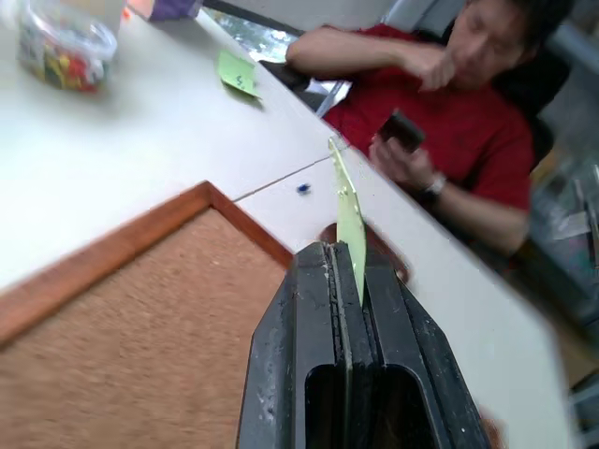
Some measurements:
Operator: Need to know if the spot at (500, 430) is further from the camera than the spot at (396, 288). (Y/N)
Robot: Y.
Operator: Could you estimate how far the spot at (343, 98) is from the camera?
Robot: 87.2 centimetres.
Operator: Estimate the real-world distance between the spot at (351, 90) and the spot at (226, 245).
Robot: 70.1 centimetres.
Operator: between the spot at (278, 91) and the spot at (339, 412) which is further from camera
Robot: The spot at (278, 91).
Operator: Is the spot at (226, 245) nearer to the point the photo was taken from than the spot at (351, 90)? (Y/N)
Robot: Y.
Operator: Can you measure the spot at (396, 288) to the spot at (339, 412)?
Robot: 2.5 centimetres.
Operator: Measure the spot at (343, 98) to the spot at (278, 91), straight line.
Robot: 32.4 centimetres.
